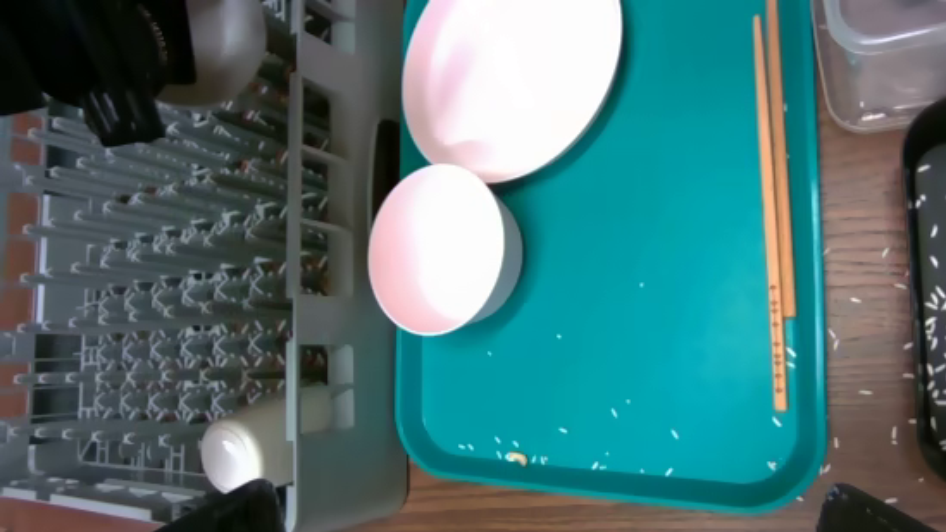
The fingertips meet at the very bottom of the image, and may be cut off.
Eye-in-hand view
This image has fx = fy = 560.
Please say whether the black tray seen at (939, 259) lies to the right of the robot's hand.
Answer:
Yes.
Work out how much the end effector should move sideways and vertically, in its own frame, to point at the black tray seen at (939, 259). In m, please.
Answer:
Move the gripper 0.206m to the right and 0.027m down.
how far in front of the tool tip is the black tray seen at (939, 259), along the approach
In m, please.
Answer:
0.206m ahead.
